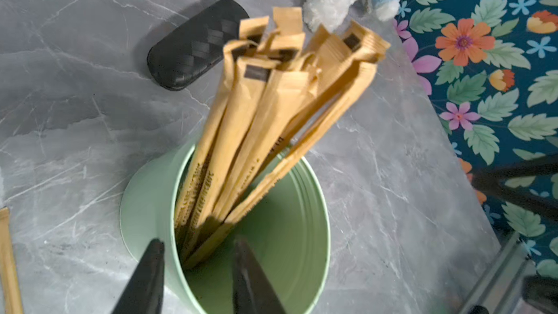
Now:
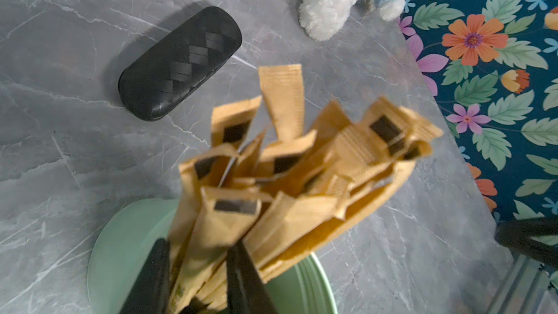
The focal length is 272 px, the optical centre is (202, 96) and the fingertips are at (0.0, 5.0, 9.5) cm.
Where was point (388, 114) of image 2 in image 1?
[354, 32]
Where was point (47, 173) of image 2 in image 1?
[87, 126]
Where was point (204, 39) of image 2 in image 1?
[220, 24]
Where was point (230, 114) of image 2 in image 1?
[250, 27]
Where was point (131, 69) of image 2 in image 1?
[157, 46]
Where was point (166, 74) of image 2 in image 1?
[188, 50]
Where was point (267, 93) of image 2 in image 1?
[278, 22]
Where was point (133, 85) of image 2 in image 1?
[161, 58]
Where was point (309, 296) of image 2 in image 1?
[307, 210]
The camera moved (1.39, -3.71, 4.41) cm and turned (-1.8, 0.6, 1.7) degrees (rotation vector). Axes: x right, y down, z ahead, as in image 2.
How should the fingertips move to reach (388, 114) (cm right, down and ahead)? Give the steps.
Same point in image 1: (354, 32)
Lens distortion: small
Without the rotation = (354, 32) rotated by (1.8, -0.6, -1.7) degrees = (349, 19)
Parallax in y = 19 - 114 = -95 px
Pixels from centre = 19 - 96 = -77 px
Depth = (focal length * move down - pixels from centre * move ahead) / parallax = (272 * (-3.71) - (-77) * 4.41) / (-95) = (-1009.12 - (-339.57)) / (-95) = -669.55 / (-95) = 7.0 cm
Right of the camera = (x - centre x) * depth / focal length = (388 - 202) * 7.0 / 272 = 4.8 cm
Down from the camera = (y - centre y) * depth / focal length = (114 - 96) * 7.0 / 272 = 0.5 cm
From the fingertips = (right, down, depth) - fingertips = (4.8, 0.5, 7.0) - (0.0, 5.0, 9.5) = (4.8, -4.5, -2.5) cm
Between the fingers? no
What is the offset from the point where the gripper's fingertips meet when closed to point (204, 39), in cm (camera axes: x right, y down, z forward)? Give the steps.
Same point in image 1: (220, 24)
Lens distortion: small, but non-square pixels can throw off triangulation
Depth ~ 29.0 cm
Right of the camera ~ 0.2 cm
Down from the camera ~ -5.7 cm
From the fingertips = (right, down, depth) - fingertips = (0.2, -5.7, 29.0) - (0.0, 5.0, 9.5) = (0.2, -10.7, 19.5) cm
Between the fingers? no
